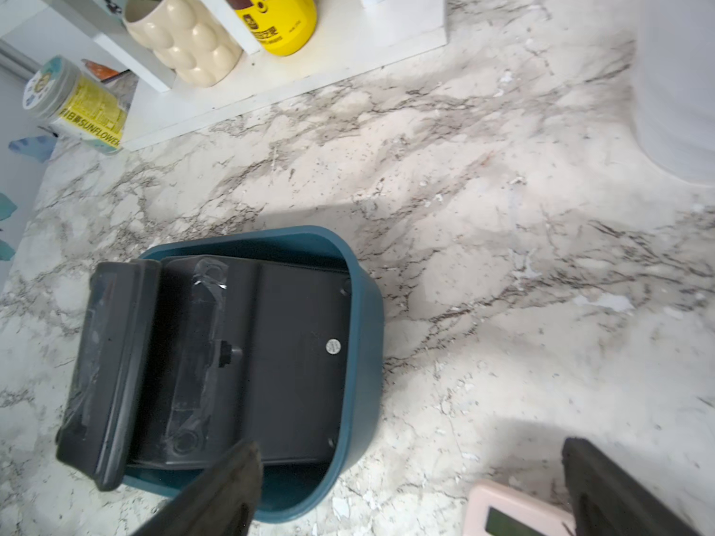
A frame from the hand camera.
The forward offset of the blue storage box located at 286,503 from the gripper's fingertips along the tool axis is 1.7 in.
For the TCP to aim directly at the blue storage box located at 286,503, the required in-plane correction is 2.6 in to the left and 3.7 in down.
